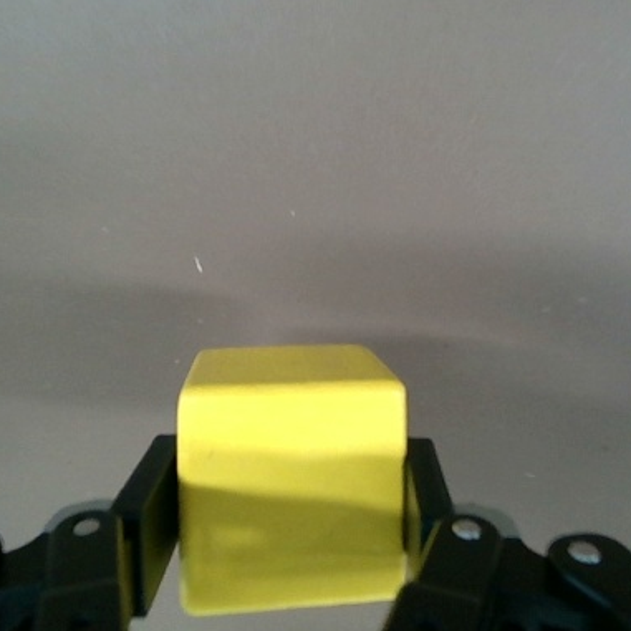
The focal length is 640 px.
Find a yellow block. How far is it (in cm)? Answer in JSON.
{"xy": [290, 431], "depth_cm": 13.8}
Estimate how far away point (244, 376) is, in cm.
15.1
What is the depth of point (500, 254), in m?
0.256
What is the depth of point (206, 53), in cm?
23.9
